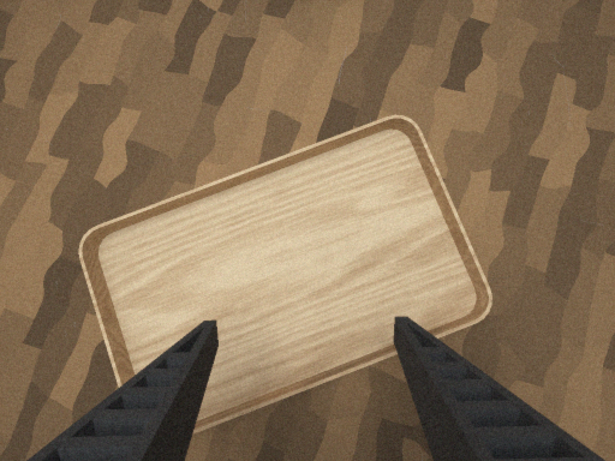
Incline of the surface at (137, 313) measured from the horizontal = 0°
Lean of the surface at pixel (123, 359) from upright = 1°
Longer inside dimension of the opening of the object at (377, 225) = 0.17 m
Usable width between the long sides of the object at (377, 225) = 0.10 m
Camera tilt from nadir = 7°
